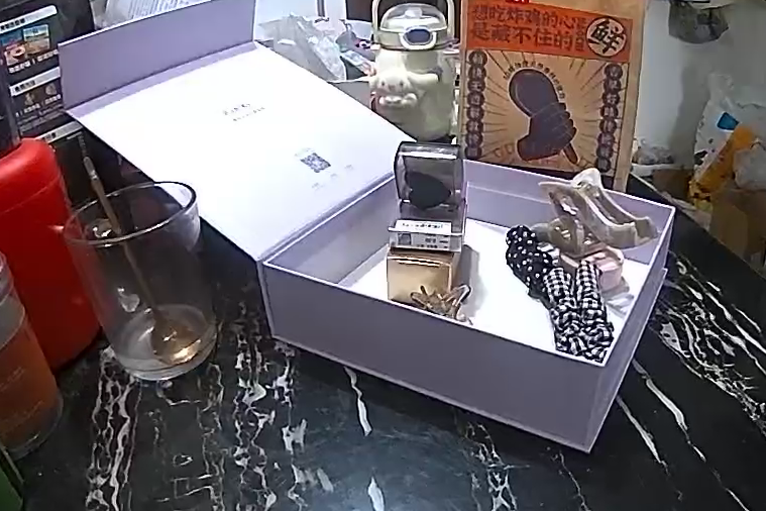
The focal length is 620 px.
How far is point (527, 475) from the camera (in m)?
0.317
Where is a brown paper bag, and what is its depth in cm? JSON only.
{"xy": [548, 34], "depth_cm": 44.7}
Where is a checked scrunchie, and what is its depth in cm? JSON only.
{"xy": [582, 331], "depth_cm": 36.4}
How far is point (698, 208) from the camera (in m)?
2.032
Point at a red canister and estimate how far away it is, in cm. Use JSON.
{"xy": [10, 203], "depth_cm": 32.9}
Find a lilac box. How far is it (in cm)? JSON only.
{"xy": [291, 167], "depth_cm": 45.1}
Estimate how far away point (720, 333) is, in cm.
40.3
